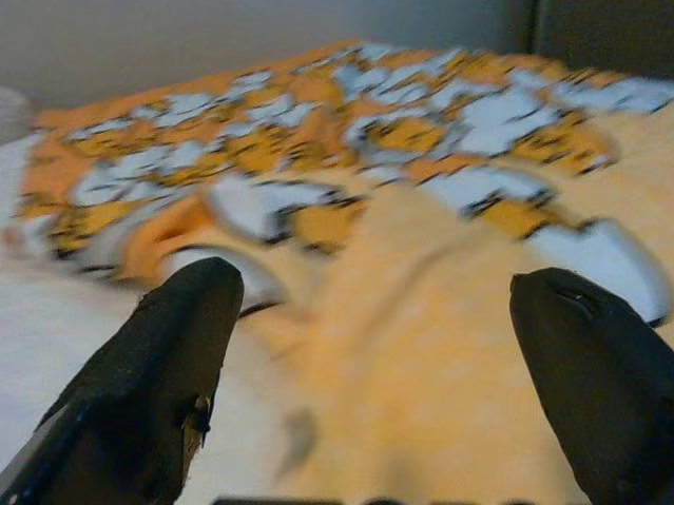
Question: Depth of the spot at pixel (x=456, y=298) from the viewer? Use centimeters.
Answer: 27

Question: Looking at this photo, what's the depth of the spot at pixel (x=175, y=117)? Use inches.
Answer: 33

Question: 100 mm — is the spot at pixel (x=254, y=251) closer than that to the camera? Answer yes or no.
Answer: No.

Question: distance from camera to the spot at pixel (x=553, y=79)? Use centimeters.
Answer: 69

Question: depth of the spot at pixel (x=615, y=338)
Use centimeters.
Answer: 7

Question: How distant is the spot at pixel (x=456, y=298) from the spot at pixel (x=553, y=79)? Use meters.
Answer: 0.59

